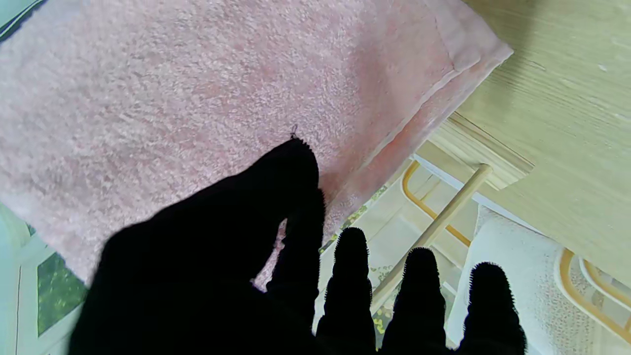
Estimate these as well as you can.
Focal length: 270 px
Q: Need depth of the spot at pixel [545, 291] from the camera.
A. 39.4cm B. 25.8cm C. 16.9cm D. 60.0cm
A: A
Q: I'm trying to figure out if the spot at pixel [582, 207] or the spot at pixel [517, 194] is closer to the camera. Which?
A. the spot at pixel [582, 207] B. the spot at pixel [517, 194]
A: A
Q: Would the spot at pixel [615, 119] be more than 8cm from the camera in this shot?
A. No B. Yes
A: B
Q: Identify the one closer to the camera: the spot at pixel [467, 219] or the spot at pixel [577, 119].
A. the spot at pixel [577, 119] B. the spot at pixel [467, 219]
A: A
Q: If I'm looking through this camera, how far away is the spot at pixel [538, 161]?
A. 26.3cm B. 39.2cm
A: A
Q: Estimate the true distance between the spot at pixel [545, 291] and the spot at pixel [615, 119].
A. 63.6cm B. 32.2cm
A: B
